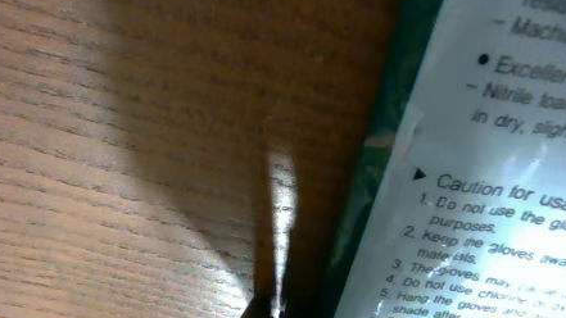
Work out how far point (300, 113) is from the camera's viewpoint.
1) 7.0 cm 2) 25.3 cm 3) 13.3 cm
1)
distance from camera to point (77, 204)?
1) 8.1 cm 2) 5.3 cm
1)
How much distance separates the camera from point (401, 271)?
1) 7.7 cm 2) 16.1 cm
1)
Is point (234, 295) or is point (547, 113) the farther one from the camera?
1) point (234, 295) 2) point (547, 113)
1)
is point (221, 190) closer than 6 cm to the camera
1) No 2) Yes
1)
What depth would a depth sensor at the camera report for point (366, 117)?
1) 3.7 cm 2) 6.9 cm
2)
how far point (300, 113) from point (234, 295)
1) 7.3 cm 2) 4.7 cm
2)
